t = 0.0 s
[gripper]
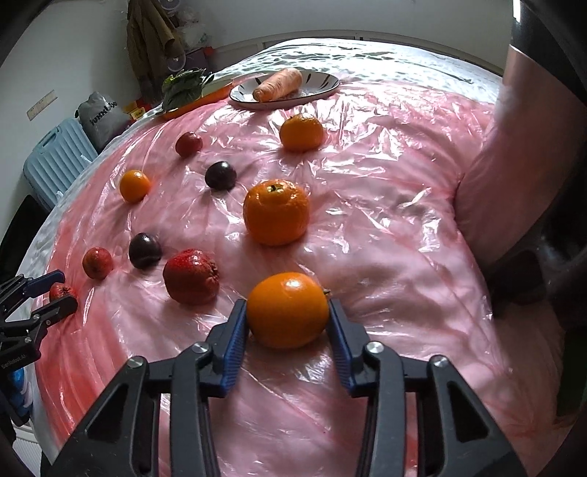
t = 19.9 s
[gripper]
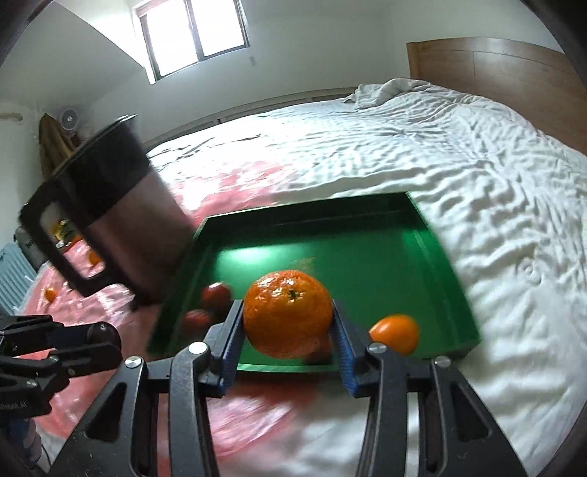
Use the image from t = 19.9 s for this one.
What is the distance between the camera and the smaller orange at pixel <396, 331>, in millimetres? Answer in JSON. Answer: {"answer_mm": 143}
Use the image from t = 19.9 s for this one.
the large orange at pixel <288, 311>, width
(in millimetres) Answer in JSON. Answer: {"answer_mm": 42}
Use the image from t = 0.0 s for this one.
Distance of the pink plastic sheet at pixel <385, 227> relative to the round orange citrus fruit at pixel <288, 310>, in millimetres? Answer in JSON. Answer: {"answer_mm": 85}
